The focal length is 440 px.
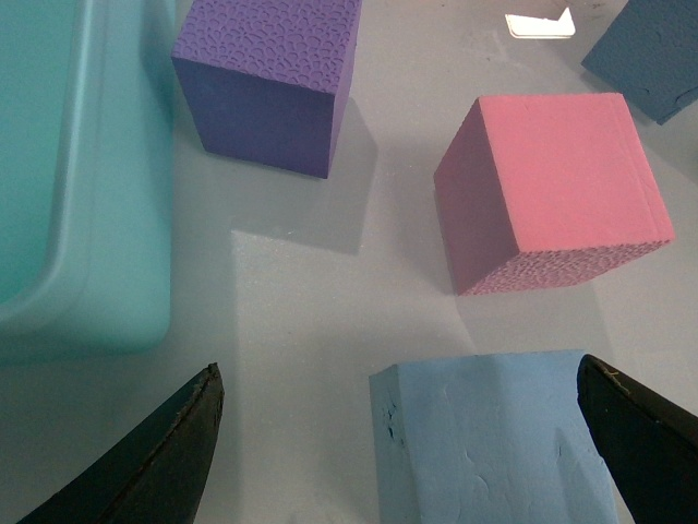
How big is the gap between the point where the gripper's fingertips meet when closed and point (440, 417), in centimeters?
3.2

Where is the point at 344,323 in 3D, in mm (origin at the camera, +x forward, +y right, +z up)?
(191, -2, -24)

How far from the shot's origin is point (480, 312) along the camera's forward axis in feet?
0.66

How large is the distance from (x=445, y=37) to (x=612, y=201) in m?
0.15

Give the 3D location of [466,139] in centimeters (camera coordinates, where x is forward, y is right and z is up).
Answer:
(17.3, 4.7, 5.1)

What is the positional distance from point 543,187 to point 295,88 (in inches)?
3.67

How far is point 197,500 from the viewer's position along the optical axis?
89mm

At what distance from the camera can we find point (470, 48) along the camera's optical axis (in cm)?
25.2

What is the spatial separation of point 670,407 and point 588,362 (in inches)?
0.73

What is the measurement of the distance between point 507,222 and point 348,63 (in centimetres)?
9.0

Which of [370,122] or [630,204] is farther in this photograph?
[370,122]

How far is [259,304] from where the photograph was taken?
7.47 inches

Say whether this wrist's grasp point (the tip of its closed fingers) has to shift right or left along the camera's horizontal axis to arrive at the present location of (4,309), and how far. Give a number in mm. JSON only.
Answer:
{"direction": "left", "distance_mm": 71}

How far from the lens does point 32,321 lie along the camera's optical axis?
0.09m

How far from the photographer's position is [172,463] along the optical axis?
0.252 feet

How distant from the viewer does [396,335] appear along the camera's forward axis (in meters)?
0.19

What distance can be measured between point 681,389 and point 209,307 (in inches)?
8.57

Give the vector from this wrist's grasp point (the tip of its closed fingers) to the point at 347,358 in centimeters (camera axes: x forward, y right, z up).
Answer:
(8.5, -1.0, -1.7)

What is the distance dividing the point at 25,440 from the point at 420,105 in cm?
23.3

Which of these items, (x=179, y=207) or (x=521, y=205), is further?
(x=179, y=207)

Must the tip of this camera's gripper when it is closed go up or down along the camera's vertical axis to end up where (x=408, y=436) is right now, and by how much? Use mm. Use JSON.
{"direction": "down", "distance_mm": 24}

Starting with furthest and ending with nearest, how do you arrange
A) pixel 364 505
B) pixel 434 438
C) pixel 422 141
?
pixel 422 141 > pixel 364 505 > pixel 434 438

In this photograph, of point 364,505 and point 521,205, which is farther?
point 364,505

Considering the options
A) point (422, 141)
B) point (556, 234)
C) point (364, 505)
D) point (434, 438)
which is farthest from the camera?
point (422, 141)

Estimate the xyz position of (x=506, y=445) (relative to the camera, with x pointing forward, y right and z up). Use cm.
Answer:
(11.9, 4.4, -4.9)

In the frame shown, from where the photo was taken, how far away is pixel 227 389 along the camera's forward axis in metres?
0.18

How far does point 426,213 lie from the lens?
0.700 ft
